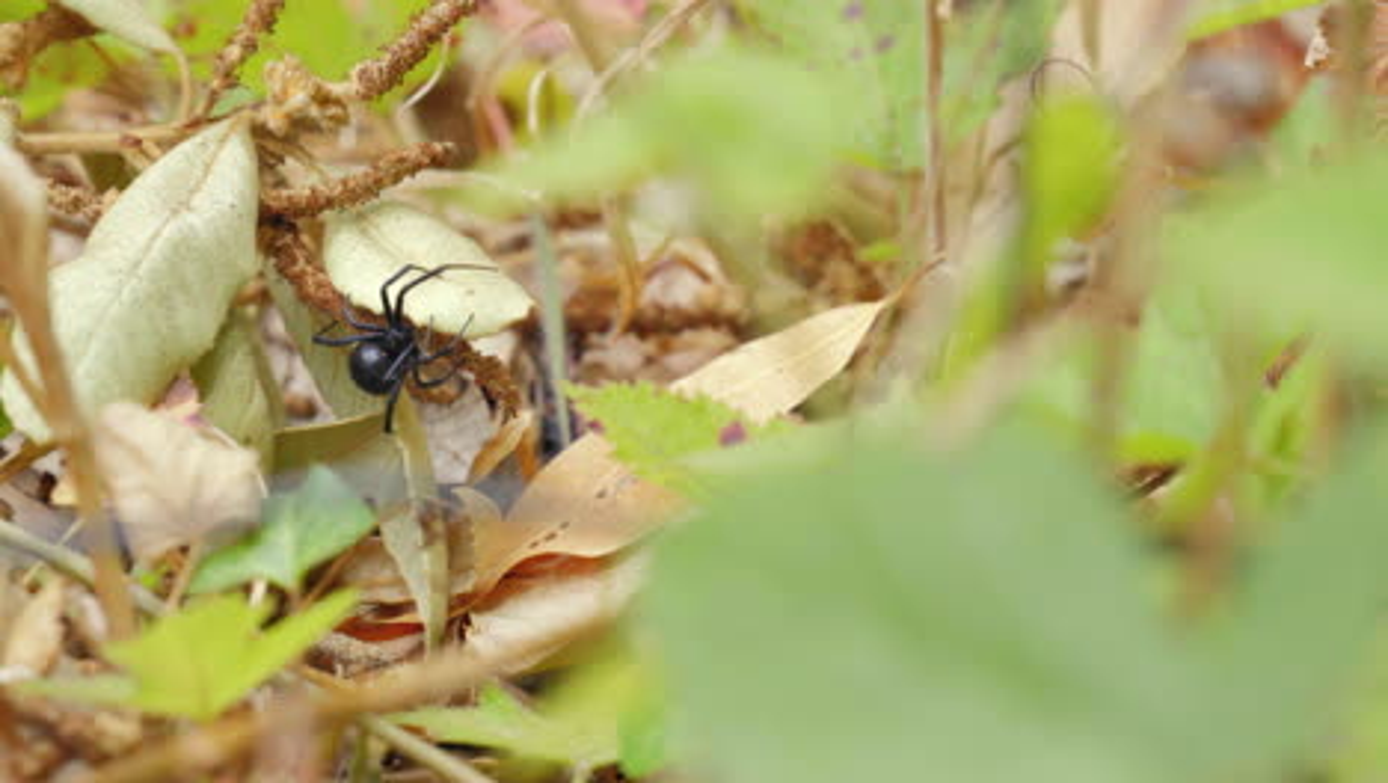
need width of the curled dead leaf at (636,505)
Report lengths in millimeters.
20mm
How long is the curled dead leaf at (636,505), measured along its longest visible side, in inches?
3.3in
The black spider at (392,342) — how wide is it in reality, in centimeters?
2.4cm
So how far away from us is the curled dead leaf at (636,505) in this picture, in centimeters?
39.0cm
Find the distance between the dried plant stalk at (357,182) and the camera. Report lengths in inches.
15.5in
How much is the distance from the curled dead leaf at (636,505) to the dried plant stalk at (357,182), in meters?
0.071m
